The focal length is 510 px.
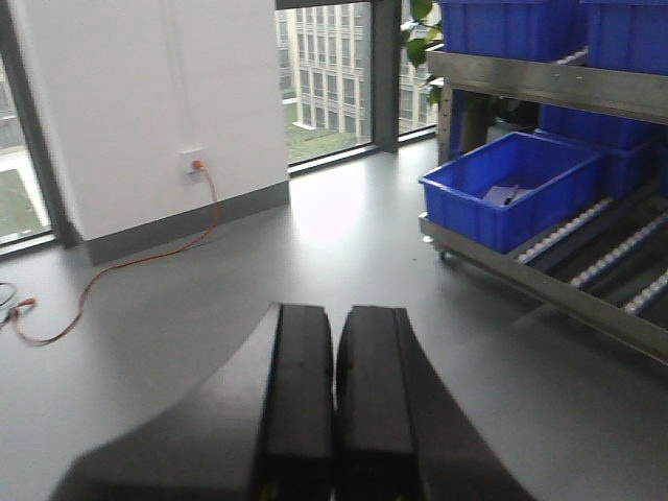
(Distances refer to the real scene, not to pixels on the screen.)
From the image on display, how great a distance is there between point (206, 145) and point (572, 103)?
1423 mm

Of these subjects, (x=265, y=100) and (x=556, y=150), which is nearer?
(x=556, y=150)

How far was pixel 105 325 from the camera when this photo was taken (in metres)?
1.671

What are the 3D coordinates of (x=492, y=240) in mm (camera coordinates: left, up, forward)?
(-541, -43, 1639)

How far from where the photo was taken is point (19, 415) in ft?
4.408

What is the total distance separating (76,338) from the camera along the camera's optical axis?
1.621 m

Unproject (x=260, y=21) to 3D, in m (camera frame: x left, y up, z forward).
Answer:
(0.261, 0.873, 2.191)

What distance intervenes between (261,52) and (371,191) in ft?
2.676

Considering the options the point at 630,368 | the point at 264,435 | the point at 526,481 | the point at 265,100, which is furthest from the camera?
the point at 265,100

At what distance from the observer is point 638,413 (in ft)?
4.033

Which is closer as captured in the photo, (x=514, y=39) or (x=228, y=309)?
(x=514, y=39)

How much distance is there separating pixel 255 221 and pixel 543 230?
1.184m

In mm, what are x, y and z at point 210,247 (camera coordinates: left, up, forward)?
(455, -85, 2095)

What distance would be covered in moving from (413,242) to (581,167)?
64.5cm

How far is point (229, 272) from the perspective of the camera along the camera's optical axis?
1.917 m

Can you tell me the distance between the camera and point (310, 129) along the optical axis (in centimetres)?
319.1

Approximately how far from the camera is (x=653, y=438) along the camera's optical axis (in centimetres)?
116.3

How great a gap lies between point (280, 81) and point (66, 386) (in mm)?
1585

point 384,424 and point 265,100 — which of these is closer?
point 384,424

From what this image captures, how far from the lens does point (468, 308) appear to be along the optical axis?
1.634 metres

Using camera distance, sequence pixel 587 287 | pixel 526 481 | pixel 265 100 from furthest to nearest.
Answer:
pixel 265 100, pixel 587 287, pixel 526 481

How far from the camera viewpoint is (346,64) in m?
3.065

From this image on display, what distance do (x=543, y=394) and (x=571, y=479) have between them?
242mm
